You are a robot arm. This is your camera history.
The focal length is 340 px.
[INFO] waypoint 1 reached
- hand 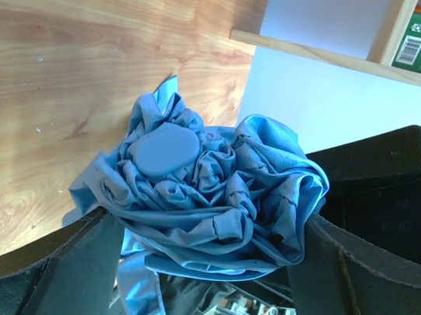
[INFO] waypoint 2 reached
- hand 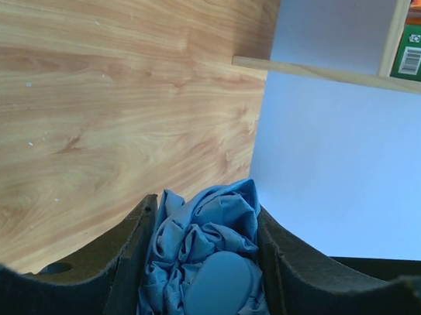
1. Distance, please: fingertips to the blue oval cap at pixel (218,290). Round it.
Around 6 centimetres to the blue oval cap at pixel (218,290).
